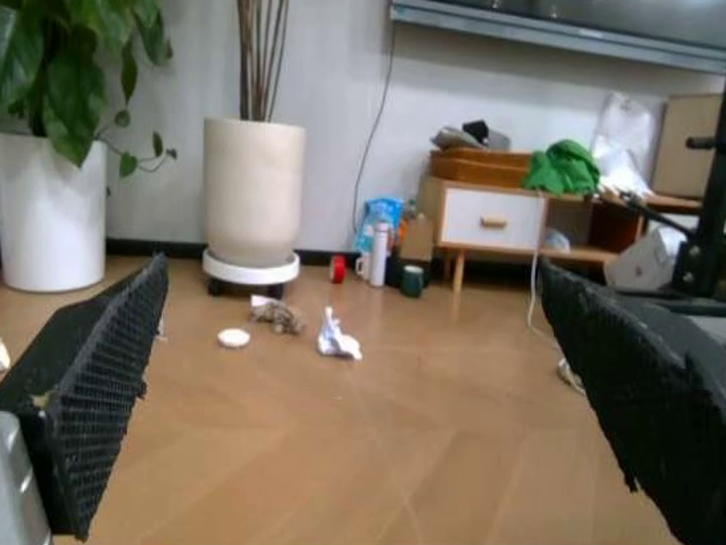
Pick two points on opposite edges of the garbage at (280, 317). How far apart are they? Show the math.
Real span: about 20.0 cm
Edge pixels: (251, 303), (303, 329)
Span in the image = sqrt((303 - 251)^2 + (329 - 303)^2) = 58 px
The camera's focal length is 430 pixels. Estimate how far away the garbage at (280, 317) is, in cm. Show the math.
Distance = focal length * real span / span in the image = 430 * 20.0 / 58 = 148.3 cm
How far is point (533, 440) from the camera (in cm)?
96.9
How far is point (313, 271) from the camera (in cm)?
200.2
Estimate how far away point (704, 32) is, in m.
2.072
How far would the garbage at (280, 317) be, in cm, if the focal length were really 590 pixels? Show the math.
Distance = focal length * real span / span in the image = 590 * 20.0 / 58 = 203.4 cm
